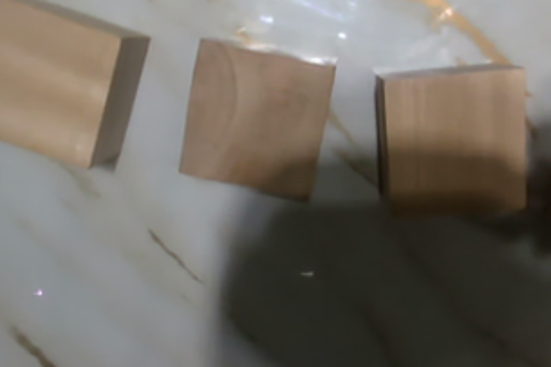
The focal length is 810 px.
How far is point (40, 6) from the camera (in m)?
0.350
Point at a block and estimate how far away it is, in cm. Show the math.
Location: (55, 64)
Edges: (26, 147), (70, 12)
Apparent size = √((70 − 26)² + (147 − 12)²) = 142 px
Real size ≈ 6.0 cm
Distance = focal length × real size ÷ apparent size = 810 × 6.0 ÷ 142 = 34.2 cm
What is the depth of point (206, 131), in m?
0.346
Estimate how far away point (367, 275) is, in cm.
42.4
